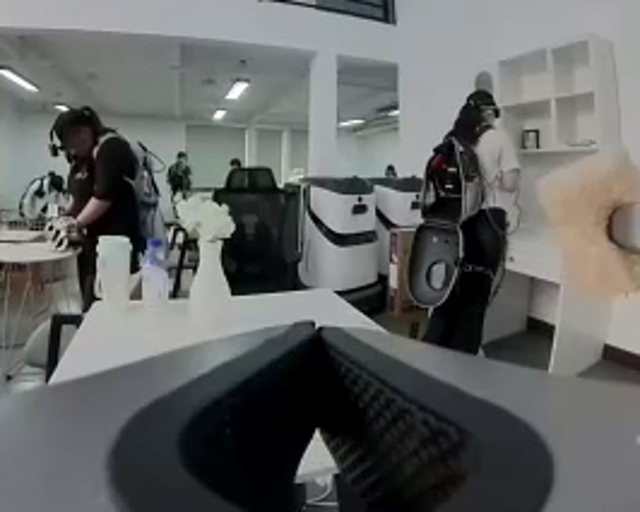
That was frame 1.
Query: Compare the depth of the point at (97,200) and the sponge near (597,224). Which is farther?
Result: the point at (97,200)
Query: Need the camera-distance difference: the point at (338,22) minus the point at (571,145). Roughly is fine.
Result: ~1.4 m
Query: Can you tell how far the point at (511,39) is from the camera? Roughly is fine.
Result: ~2.2 m
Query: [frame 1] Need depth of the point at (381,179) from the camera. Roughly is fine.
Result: ~3.1 m
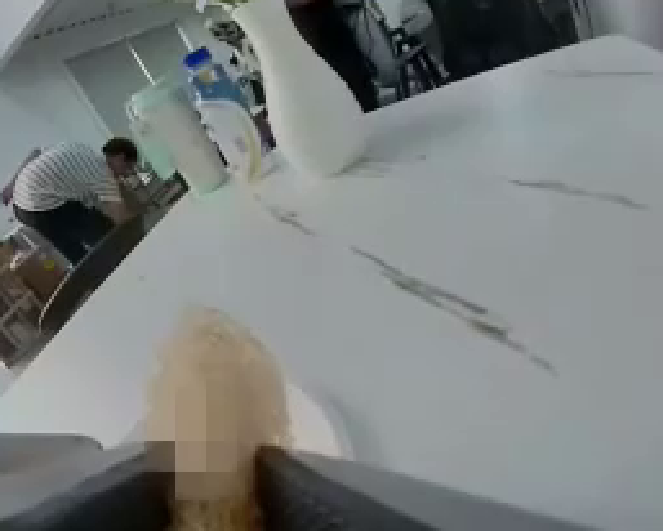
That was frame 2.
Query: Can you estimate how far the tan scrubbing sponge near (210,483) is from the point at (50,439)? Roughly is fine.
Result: ~0.1 m
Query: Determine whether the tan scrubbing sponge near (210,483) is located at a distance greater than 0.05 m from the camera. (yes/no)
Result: yes
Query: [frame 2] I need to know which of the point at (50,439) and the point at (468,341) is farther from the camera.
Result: the point at (468,341)
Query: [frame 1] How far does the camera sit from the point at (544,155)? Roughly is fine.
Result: ~2.2 m
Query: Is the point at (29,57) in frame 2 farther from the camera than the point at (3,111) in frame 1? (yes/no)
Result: no
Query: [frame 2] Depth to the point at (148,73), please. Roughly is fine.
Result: ~4.9 m
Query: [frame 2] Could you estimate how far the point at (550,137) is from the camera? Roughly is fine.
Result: ~0.3 m
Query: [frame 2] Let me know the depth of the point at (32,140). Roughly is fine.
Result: ~3.4 m
